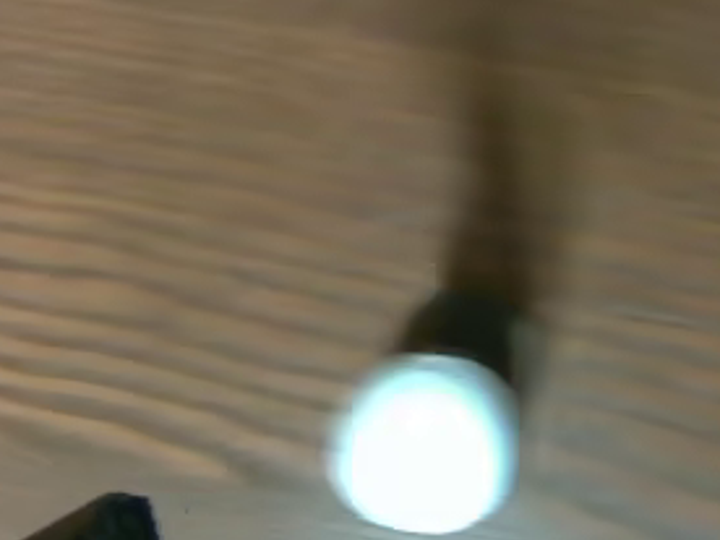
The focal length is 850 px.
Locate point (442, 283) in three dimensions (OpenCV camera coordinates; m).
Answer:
(0.026, 0.004, 0.261)

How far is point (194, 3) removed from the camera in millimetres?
278

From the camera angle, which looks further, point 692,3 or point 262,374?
point 262,374

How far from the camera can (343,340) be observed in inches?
10.56

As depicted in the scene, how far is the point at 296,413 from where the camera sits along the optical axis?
0.272 m

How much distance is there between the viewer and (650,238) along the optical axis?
24.7 centimetres

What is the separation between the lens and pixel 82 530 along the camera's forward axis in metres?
0.089

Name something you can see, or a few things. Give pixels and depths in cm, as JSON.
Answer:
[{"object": "dark cylinder", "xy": [429, 434], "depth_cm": 14.7}]

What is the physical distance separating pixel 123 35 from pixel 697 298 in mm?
198

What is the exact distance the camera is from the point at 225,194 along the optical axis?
27.6 cm

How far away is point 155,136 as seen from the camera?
0.281 meters

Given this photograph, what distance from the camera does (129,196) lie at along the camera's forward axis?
0.930 feet

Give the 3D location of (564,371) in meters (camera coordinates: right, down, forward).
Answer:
(0.062, 0.031, 0.253)

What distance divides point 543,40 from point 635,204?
0.058 metres

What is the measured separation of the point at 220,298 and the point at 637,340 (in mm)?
130

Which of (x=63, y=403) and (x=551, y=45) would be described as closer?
(x=551, y=45)

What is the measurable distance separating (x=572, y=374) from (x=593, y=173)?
0.062 m
